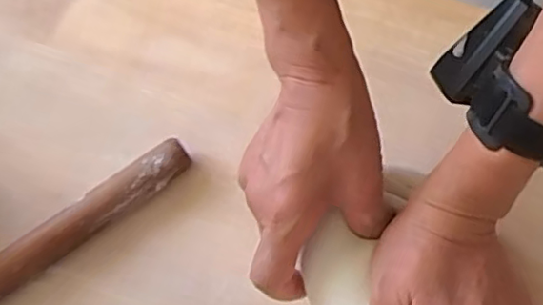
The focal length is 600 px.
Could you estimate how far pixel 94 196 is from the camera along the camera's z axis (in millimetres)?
421

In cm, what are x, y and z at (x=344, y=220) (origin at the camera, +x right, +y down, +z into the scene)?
(4.4, 3.9, 34.7)

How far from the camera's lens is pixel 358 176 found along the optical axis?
0.324m

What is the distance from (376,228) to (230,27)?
8.98 inches

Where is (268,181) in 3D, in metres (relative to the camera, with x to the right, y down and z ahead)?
(0.000, 0.016, 0.333)

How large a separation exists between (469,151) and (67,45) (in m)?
0.348

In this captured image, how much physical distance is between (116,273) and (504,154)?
0.859 ft

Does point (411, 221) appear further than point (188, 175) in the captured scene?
No

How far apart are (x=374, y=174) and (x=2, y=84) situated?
12.84 inches

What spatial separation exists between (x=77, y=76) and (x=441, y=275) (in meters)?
0.328

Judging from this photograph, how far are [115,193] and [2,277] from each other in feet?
0.278

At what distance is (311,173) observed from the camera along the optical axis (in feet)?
1.052

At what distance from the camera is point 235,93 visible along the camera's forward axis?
460 mm

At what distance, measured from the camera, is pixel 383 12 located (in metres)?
0.486

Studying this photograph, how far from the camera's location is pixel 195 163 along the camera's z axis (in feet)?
1.439

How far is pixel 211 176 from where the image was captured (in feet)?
1.431

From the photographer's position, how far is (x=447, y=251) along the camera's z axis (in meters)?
0.311

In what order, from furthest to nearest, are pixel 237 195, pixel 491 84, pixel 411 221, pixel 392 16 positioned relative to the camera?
1. pixel 392 16
2. pixel 237 195
3. pixel 411 221
4. pixel 491 84

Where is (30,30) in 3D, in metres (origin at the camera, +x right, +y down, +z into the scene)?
(-0.195, -0.102, 0.525)

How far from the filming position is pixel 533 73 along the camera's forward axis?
26.8cm

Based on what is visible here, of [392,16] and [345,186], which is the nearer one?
[345,186]

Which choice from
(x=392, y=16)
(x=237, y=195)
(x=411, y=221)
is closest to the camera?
(x=411, y=221)
